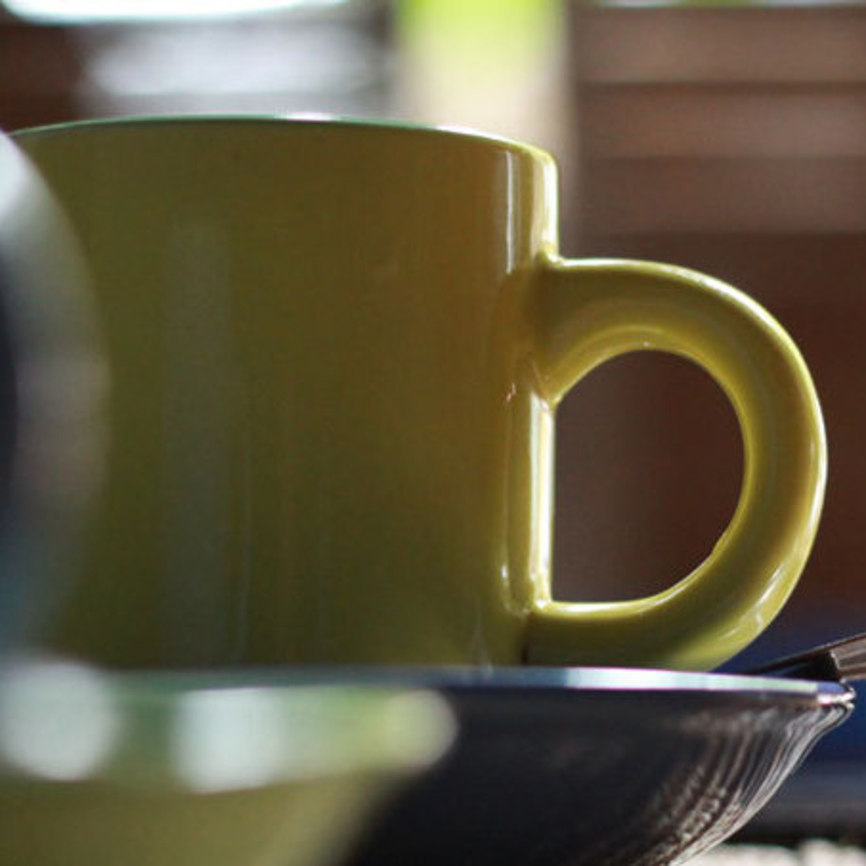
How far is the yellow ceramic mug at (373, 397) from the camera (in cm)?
36.4
